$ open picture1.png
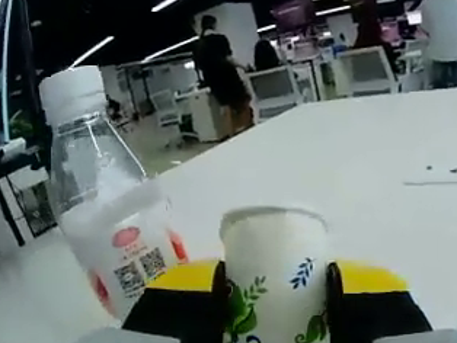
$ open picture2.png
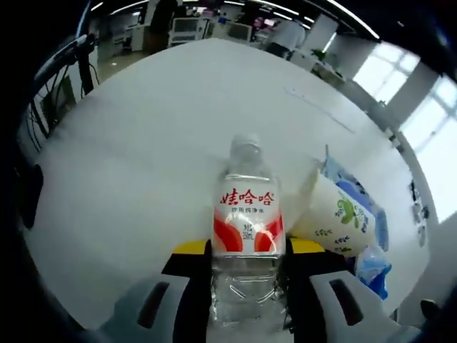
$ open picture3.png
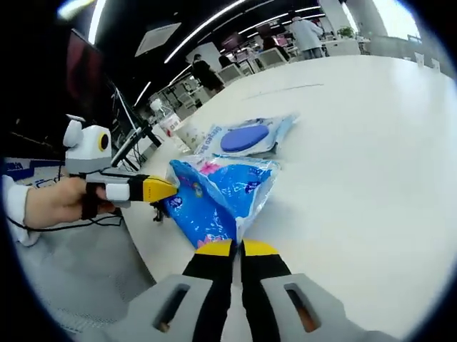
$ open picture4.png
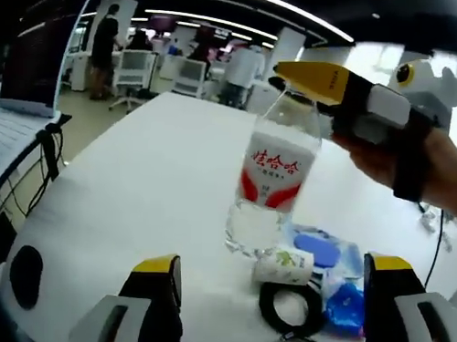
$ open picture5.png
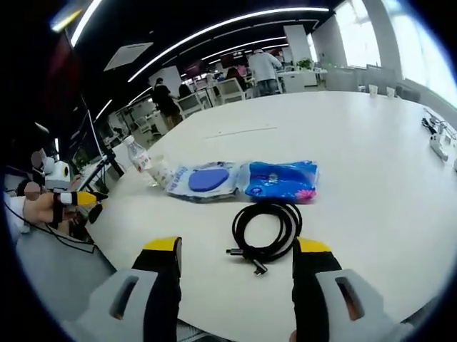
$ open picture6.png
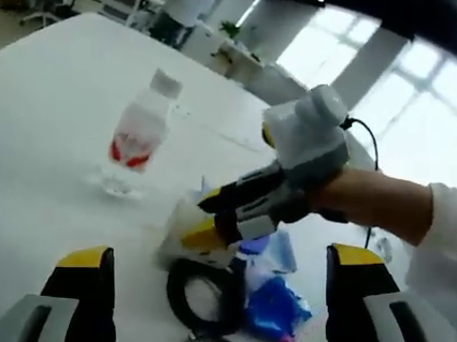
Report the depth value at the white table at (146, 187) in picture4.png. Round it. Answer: The depth is 15 in.
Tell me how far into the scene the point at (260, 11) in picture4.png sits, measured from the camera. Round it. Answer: I'd say 146 in.
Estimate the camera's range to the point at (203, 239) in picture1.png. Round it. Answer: Around 13 in.
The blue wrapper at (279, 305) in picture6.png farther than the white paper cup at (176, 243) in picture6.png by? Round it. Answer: Roughly 2 in.
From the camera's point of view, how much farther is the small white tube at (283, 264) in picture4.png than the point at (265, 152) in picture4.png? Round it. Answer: Something like 4 in.
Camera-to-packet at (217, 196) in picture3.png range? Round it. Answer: About 5 in from the camera.
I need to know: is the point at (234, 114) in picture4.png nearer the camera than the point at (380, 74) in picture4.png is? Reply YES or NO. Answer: YES
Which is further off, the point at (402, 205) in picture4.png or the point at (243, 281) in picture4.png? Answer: Looks like the point at (402, 205) in picture4.png.
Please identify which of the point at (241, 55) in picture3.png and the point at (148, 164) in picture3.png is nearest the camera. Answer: The point at (148, 164) in picture3.png is in front.
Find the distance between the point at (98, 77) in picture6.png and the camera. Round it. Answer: Approximately 17 in.
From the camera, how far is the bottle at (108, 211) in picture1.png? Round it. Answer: Approximately 5 in.
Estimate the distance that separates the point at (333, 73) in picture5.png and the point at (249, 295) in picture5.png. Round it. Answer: Around 92 in, point to point.
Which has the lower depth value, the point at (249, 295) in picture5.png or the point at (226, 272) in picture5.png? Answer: It looks like the point at (249, 295) in picture5.png is nearer.
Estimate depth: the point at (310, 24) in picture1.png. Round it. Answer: About 122 in from the camera.
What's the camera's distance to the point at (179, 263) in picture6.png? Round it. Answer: Roughly 10 in from the viewpoint.
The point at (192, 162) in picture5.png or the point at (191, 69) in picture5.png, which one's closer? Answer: Should be the point at (192, 162) in picture5.png.
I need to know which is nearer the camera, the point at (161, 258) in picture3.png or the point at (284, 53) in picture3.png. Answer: Looks like the point at (161, 258) in picture3.png.
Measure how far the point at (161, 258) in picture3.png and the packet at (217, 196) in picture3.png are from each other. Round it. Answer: Just about 6 in.
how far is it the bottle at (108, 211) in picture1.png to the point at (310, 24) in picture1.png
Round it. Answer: Roughly 140 in.
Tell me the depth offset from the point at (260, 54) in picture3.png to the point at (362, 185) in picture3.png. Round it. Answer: About -74 in.
